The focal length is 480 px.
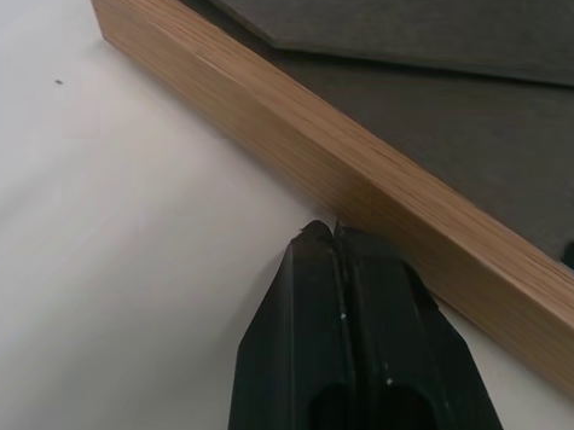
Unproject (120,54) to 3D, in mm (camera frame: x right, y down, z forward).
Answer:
(-48, -46, 136)

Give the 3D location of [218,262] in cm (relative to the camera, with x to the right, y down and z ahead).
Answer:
(-1.5, 1.1, 10.6)

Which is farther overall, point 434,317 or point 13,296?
point 13,296

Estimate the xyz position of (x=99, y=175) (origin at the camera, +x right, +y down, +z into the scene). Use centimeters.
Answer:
(-4.6, -1.0, 11.8)

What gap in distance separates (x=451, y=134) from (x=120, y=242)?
0.076 metres

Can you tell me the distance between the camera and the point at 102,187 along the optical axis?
0.380ft

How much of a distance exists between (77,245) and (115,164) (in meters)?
0.023

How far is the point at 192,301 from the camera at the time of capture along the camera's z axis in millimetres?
101

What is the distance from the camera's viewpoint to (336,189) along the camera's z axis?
9.8 cm

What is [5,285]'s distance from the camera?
4.08 inches

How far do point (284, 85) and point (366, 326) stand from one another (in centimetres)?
5.6

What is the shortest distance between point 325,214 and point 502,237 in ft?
0.137

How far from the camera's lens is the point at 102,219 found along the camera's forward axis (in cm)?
11.2

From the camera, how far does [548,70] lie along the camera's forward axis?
0.106 m

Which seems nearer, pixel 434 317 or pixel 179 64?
pixel 434 317

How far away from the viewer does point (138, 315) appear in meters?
0.100

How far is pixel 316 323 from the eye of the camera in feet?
0.207

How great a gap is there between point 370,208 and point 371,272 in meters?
0.026

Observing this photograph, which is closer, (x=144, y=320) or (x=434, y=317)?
(x=434, y=317)

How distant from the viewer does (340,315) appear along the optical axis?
65mm

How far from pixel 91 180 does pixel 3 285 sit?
0.030 metres
